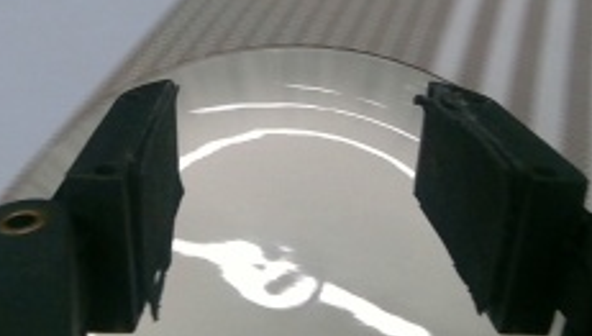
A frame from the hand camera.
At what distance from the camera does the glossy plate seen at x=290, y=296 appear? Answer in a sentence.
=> I'd say 0.190 m.
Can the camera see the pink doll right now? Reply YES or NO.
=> NO
